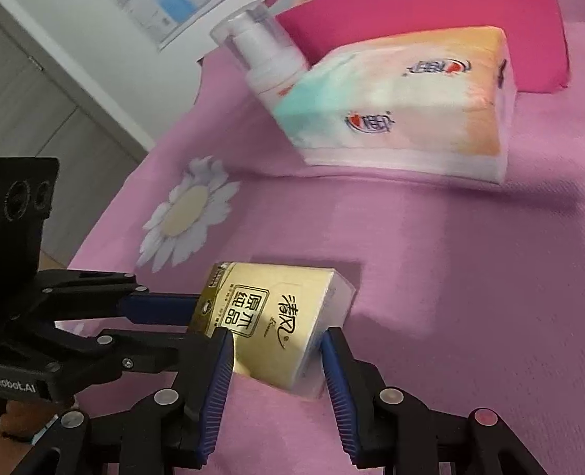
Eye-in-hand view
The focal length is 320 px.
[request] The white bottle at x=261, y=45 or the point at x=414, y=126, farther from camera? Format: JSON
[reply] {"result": "white bottle at x=261, y=45"}
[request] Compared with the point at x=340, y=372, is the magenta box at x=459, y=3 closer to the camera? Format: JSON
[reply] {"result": false}
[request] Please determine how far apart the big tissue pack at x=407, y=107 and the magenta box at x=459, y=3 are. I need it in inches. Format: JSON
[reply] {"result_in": 3.4}
